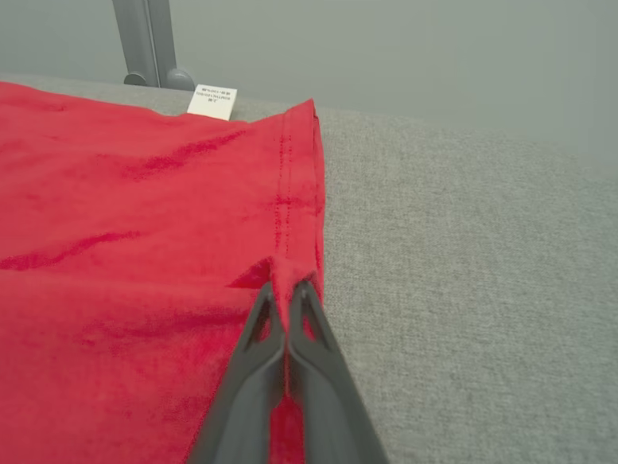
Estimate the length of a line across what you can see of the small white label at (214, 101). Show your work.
Physical size ≈ 2.7 cm
Endpoints: (192, 97), (233, 105)
Size in the image = √((233 − 192)² + (105 − 97)²) = 42 px
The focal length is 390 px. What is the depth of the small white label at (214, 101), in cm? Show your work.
Distance from the camera = focal length × physical size ÷ size in the image = 390 × 2.7 ÷ 42 = 25.1 cm
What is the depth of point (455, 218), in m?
0.195
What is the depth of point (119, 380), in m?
0.118
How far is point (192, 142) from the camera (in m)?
0.198
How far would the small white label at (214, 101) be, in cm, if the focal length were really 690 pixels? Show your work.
Distance from the camera = focal length × physical size ÷ size in the image = 690 × 2.7 ÷ 42 = 44.4 cm
